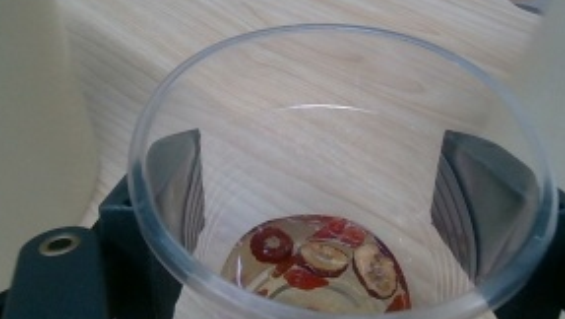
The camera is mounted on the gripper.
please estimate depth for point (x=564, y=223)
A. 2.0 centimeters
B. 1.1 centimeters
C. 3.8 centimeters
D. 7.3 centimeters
D. 7.3 centimeters
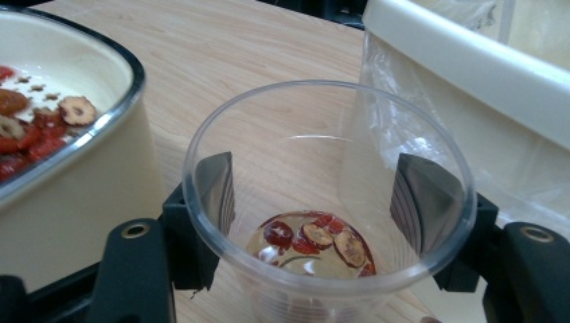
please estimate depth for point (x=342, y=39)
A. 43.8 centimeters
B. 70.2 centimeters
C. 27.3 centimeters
A. 43.8 centimeters
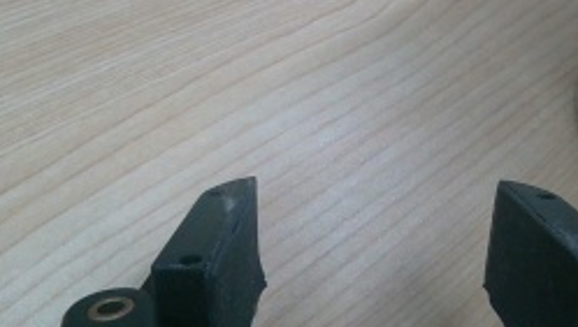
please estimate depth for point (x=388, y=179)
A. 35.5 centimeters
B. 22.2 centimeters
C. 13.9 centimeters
C. 13.9 centimeters
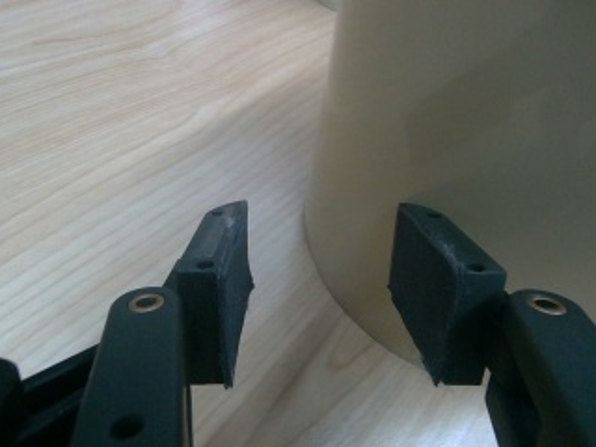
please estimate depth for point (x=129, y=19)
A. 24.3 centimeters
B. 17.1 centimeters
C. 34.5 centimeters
A. 24.3 centimeters
